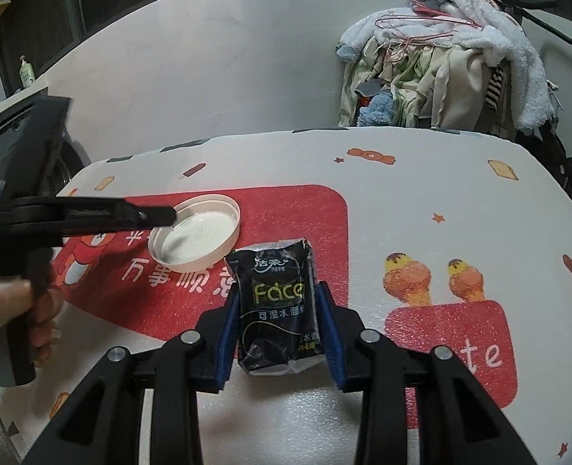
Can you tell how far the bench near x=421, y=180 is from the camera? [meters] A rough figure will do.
0.23 m
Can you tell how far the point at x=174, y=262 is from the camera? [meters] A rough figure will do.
0.20 m
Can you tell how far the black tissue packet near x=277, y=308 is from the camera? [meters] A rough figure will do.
0.11 m
